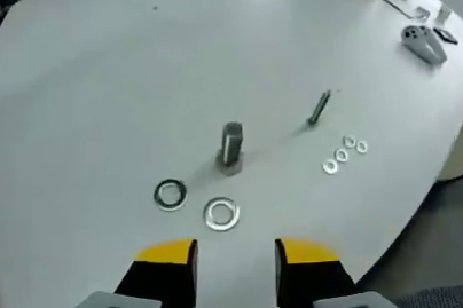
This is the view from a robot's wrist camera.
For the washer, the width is 3.8 centimeters.
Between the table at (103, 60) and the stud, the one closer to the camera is the stud.
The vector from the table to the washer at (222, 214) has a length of 32.2 centimeters.
